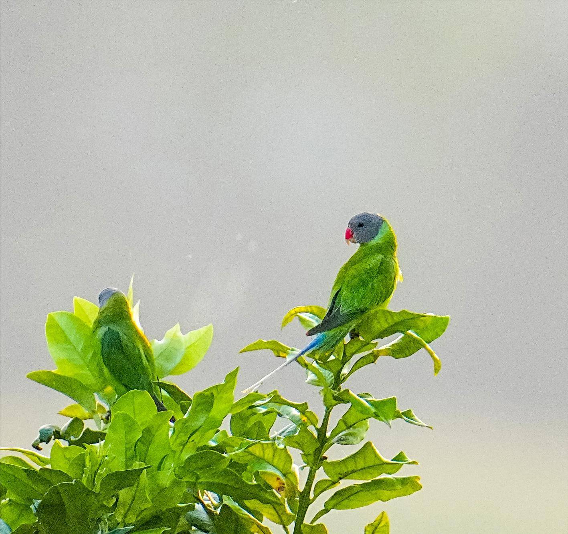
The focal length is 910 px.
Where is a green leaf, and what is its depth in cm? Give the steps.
Position in the image: (372, 492)
Edge pixels: (324, 505), (419, 480)
Size in pixels = √((419 − 324)² + (505 − 480)²) = 98 px
True size ≈ 12.3 cm
Distance from the camera = focal length × true size ÷ size in pixels = 910 × 12.3 ÷ 98 = 114.2 cm
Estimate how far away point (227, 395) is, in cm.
107.1
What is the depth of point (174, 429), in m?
1.052
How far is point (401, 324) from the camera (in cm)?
112.9
